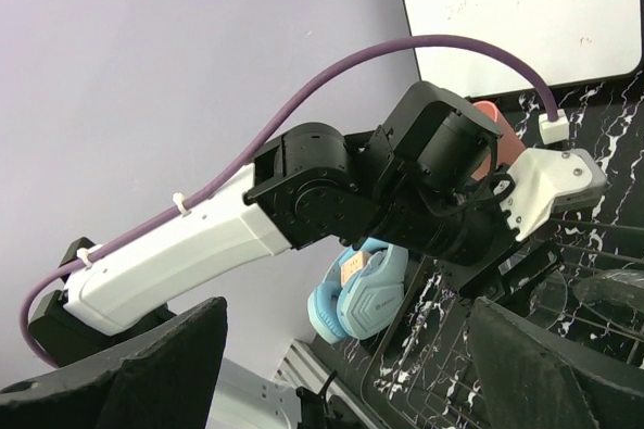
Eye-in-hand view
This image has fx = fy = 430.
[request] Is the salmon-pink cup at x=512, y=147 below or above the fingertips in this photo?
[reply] above
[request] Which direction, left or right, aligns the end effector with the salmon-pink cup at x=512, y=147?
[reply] right
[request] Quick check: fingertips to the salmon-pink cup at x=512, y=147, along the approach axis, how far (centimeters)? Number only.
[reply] 35.1
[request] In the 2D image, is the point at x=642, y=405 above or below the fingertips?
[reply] below
